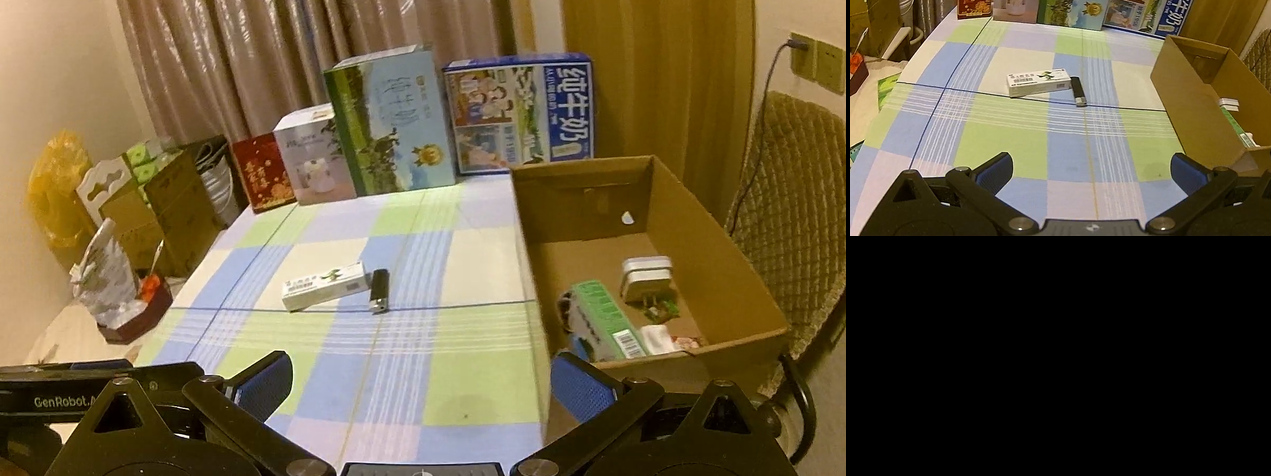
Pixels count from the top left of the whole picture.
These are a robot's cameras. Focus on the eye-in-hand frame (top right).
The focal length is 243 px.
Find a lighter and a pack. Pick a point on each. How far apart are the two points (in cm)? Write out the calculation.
Lighter: at (1078, 91), depth ≈ 49.9 cm
Pack: at (1038, 84), depth ≈ 46.1 cm
Difference across the image ≈ 7.6 cm
Depth difference = 49.9 - 46.1 = 3.8 cm
Distance = sqrt(difference across the image^2 + depth difference^2) = sqrt(7.6^2 + 3.8^2) = 8.5 cm
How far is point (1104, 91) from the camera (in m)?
0.532
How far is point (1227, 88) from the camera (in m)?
0.588
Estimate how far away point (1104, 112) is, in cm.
48.2
